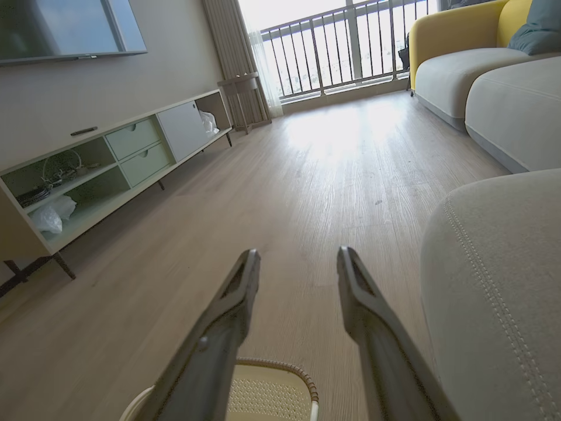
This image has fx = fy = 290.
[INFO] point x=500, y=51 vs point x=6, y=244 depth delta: 32 centimetres
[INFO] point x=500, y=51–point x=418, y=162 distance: 83 centimetres
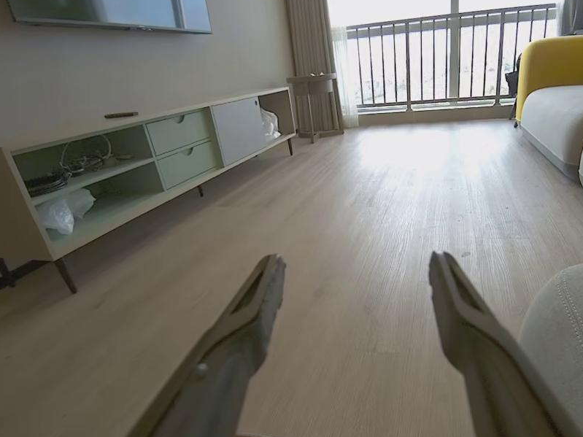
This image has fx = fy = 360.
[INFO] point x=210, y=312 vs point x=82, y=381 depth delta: 14 centimetres
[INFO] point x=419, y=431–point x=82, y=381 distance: 78 centimetres
